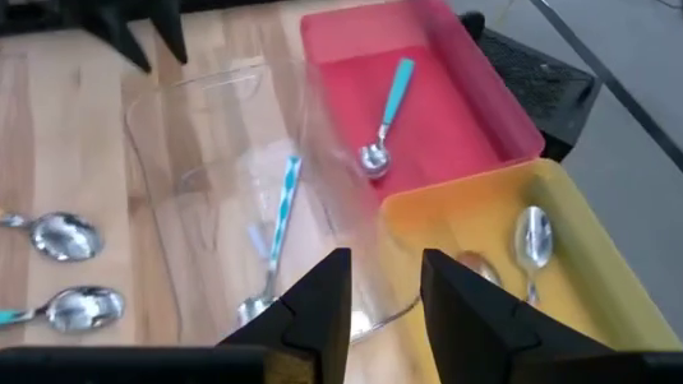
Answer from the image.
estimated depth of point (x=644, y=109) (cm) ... 178
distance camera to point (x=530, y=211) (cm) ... 41
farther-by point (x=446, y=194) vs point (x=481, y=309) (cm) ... 32
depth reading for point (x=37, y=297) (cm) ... 36
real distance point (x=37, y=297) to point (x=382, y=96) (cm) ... 41
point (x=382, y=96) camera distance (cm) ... 51
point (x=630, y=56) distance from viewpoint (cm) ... 195
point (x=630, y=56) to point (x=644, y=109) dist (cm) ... 34
